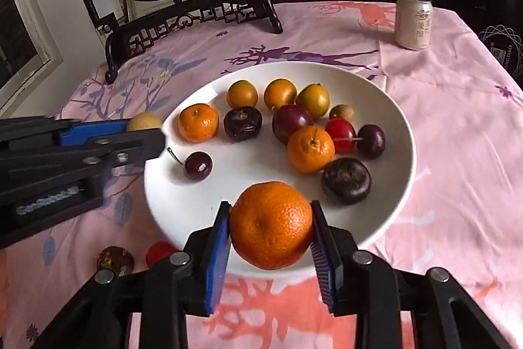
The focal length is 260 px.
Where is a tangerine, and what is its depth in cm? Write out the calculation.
Position in the image: (271, 217)
Edges: (228, 225), (311, 225)
Span in the image = 311 - 228 = 83 px
Physical span ≈ 3.4 cm
Depth = focal length * physical span / span in the image = 260 * 3.4 / 83 = 10.7 cm
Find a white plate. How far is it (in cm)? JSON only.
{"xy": [182, 205], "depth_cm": 22.5}
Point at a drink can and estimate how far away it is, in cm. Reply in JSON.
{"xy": [413, 7], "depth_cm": 32.4}
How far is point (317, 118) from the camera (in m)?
0.272
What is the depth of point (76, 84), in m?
1.090
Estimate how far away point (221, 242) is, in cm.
9.0
